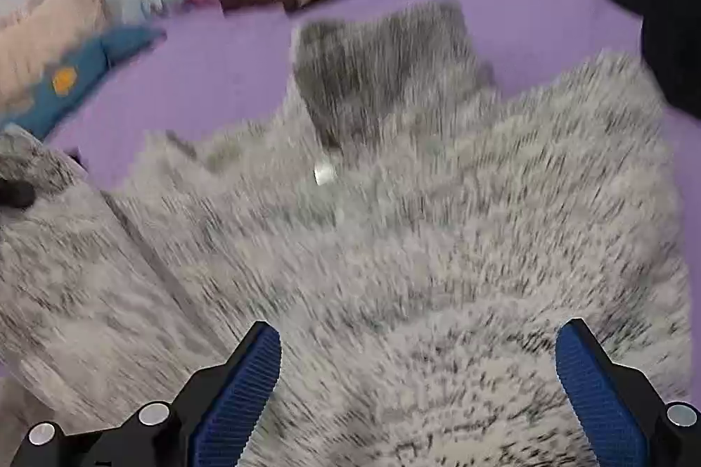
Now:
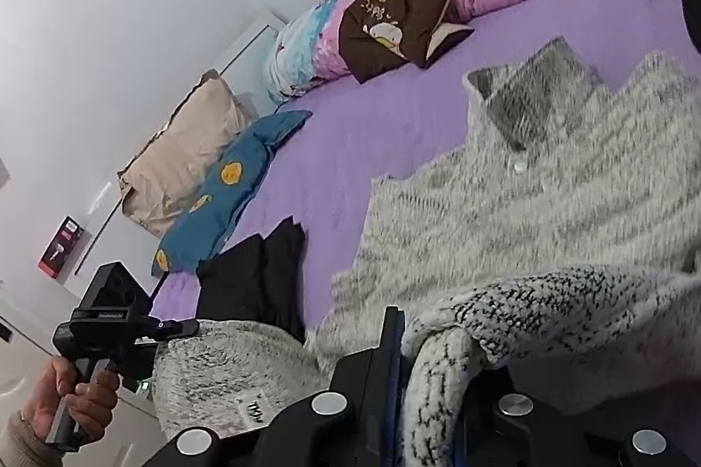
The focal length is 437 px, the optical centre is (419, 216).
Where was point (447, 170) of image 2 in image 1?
[239, 149]
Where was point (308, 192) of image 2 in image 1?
[112, 126]
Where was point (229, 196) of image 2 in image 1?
[51, 107]
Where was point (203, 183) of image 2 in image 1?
[37, 85]
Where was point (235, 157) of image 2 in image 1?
[75, 62]
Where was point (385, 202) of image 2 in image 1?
[144, 165]
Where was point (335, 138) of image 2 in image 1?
[169, 69]
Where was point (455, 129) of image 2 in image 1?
[285, 93]
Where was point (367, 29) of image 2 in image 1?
out of view
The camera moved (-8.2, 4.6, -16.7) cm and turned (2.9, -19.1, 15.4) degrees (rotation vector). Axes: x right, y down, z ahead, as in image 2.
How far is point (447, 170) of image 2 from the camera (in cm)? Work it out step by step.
Same point in image 1: (239, 149)
Lens distortion: too large to triangulate
Estimated depth ≈ 58.6 cm
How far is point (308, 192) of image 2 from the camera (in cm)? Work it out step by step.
Same point in image 1: (112, 126)
Lens distortion: too large to triangulate
Estimated depth ≈ 93.6 cm
